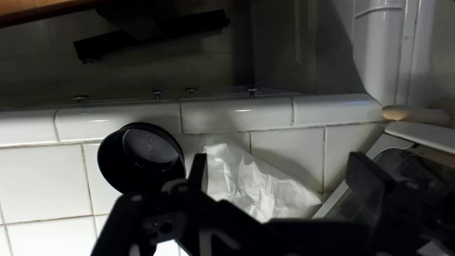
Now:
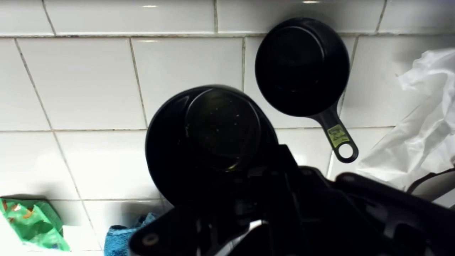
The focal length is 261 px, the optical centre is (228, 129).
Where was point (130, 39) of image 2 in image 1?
out of view
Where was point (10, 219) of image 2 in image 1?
out of view
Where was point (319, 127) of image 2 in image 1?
hidden
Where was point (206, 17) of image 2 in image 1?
[49, 131]
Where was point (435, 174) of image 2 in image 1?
hidden
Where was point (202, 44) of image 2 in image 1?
[49, 150]
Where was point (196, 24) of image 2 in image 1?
[41, 136]
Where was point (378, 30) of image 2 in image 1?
[182, 132]
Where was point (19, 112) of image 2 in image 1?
out of view
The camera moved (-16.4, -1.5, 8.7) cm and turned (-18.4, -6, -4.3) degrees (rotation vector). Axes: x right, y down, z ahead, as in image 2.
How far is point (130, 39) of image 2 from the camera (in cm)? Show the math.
Match in image 1: out of view, so can't triangulate
Depth ≈ 25.3 cm
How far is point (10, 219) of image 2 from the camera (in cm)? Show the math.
Match in image 1: out of view, so can't triangulate
Depth ≈ 36.2 cm
